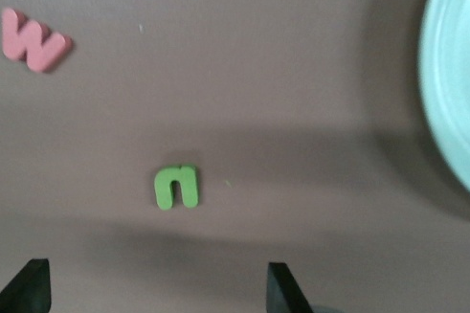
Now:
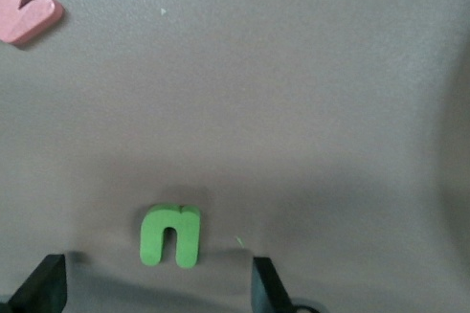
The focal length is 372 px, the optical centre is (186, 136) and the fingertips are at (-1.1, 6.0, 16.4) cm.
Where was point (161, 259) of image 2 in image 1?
[172, 203]
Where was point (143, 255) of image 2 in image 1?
[159, 203]
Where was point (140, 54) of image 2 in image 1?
[130, 61]
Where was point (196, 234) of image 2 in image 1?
[194, 182]
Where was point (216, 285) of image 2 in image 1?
[217, 217]
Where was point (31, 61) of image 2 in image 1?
[55, 81]
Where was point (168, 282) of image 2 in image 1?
[181, 221]
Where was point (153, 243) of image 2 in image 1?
[165, 194]
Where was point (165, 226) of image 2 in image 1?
[170, 180]
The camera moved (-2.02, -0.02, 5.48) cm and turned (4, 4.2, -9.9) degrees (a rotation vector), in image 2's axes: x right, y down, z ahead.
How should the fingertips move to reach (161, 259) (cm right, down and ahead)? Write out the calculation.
Match in image 1: (172, 203)
Lens distortion: small
Corrected for the turn = (172, 203) rotated by (-4, -4.2, 9.9) degrees = (130, 225)
Disparity in y = 225 - 259 = -34 px
Pixels from centre = 225 - 136 = 89 px
Depth = (focal length × move down - pixels from centre × move ahead) / disparity = (372 × (-0.02) - 89 × 5.48) / (-34) = (-7.44 - 487.72) / (-34) = -495.16 / (-34) = 14.6 cm
Right of the camera = (x - centre x) × depth / focal length = (161 - 186) × 14.6 / 372 = -1.0 cm
Down from the camera = (y - centre y) × depth / focal length = (259 - 136) × 14.6 / 372 = 4.8 cm
Offset = (right, down, depth) - fingertips = (-1.0, 4.8, 14.6) - (-1.1, 6.0, 16.4) = (0.1, -1.2, -1.8) cm
Would the fingertips close on that exact spot? maybe
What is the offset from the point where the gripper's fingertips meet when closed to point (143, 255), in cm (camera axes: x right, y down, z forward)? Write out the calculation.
Match in image 1: (159, 203)
Lens distortion: small
Corrected for the turn = (159, 203) rotated by (-4, -4.2, 9.9) degrees = (117, 223)
Disparity in y = 223 - 255 = -32 px
Pixels from centre = 223 - 136 = 87 px
Depth = (focal length × move down - pixels from centre × move ahead) / disparity = (372 × (-0.02) - 87 × 5.48) / (-32) = (-7.44 - 476.76) / (-32) = -484.2 / (-32) = 15.1 cm
Right of the camera = (x - centre x) × depth / focal length = (143 - 186) × 15.1 / 372 = -1.7 cm
Down from the camera = (y - centre y) × depth / focal length = (255 - 136) × 15.1 / 372 = 4.8 cm
Offset = (right, down, depth) - fingertips = (-1.7, 4.8, 15.1) - (-1.1, 6.0, 16.4) = (-0.6, -1.2, -1.3) cm
Would the fingertips close on that exact spot? maybe
